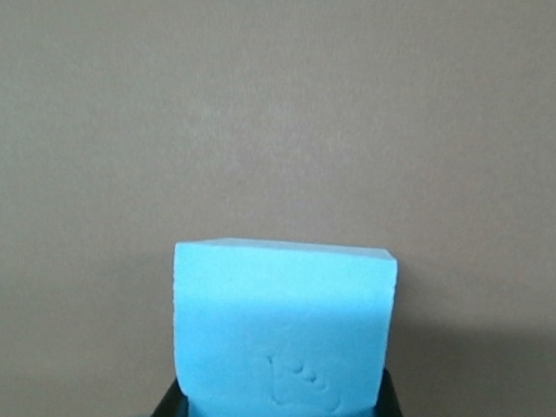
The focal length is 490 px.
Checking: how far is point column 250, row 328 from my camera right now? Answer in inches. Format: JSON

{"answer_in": 5.3}

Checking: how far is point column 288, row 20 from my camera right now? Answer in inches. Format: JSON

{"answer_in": 7.9}

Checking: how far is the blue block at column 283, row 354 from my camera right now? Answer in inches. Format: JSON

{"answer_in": 5.3}

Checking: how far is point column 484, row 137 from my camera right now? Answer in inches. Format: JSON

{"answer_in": 7.4}

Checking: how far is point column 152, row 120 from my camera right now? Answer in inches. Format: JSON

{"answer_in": 8.1}

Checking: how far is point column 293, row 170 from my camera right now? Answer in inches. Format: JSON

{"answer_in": 7.8}

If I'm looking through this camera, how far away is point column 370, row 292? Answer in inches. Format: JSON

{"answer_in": 5.1}

